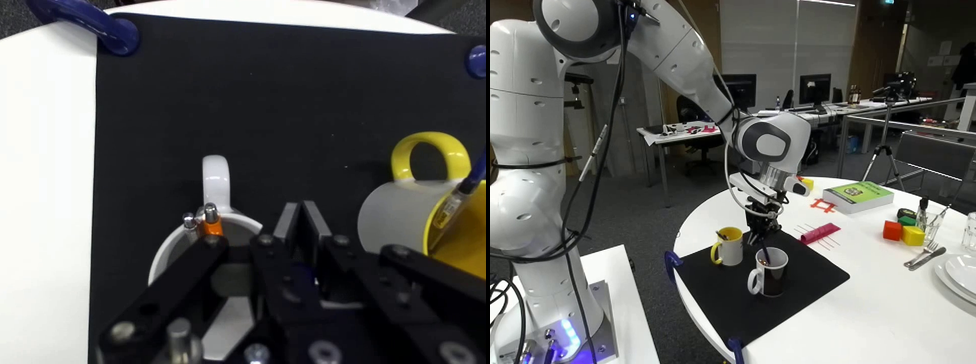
The orange pen at pixel (213, 225) sits 0.19 metres from the camera.
Between the surface at (179, 100) and the surface at (424, 137), the lens is nearest to the surface at (424, 137).
As the crow flies, the orange pen at pixel (213, 225) to the surface at (229, 219) is 0.02 metres.
With the surface at (229, 219) set to zero depth, the surface at (284, 49) sits at 0.10 metres.
In this image, the depth of the surface at (149, 73) is roughly 0.30 metres.
Of the surface at (451, 193) and the surface at (165, 88), the one with the larger depth is the surface at (165, 88).
Straight-line distance, the surface at (179, 100) to the surface at (451, 193): 0.22 metres.
